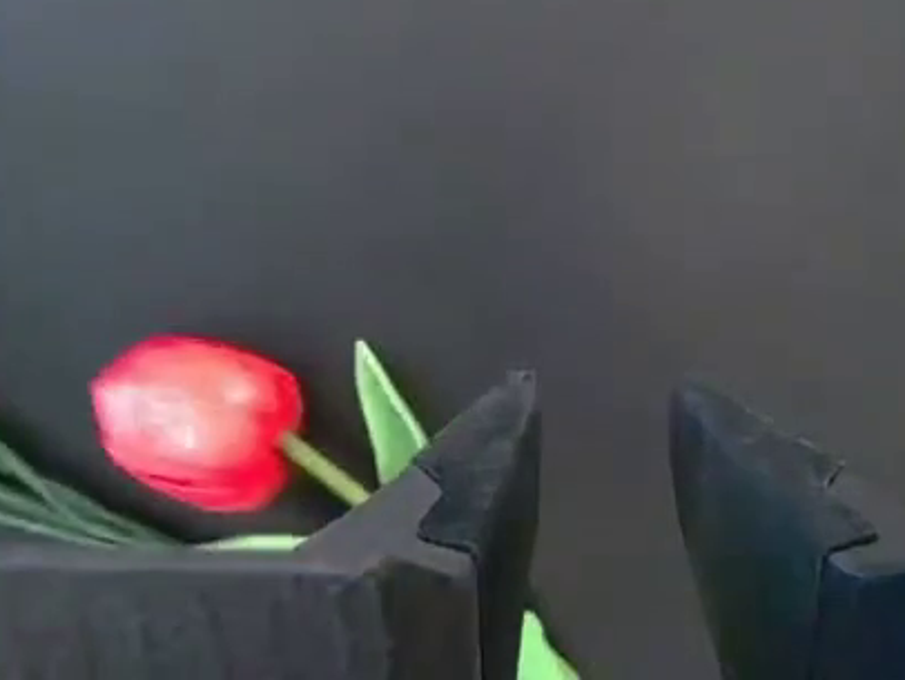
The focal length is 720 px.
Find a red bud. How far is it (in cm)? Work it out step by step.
Position in the image: (195, 420)
Edge pixels: (172, 498), (211, 342)
Apparent size = √((211 − 172)² + (498 − 342)²) = 161 px
Physical size ≈ 3.5 cm
Depth = focal length × physical size ÷ apparent size = 720 × 3.5 ÷ 161 = 15.7 cm
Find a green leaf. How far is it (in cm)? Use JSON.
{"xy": [393, 413], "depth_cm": 18.2}
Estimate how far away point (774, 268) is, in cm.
20.0
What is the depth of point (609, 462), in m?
0.198
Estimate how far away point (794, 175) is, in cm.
19.9
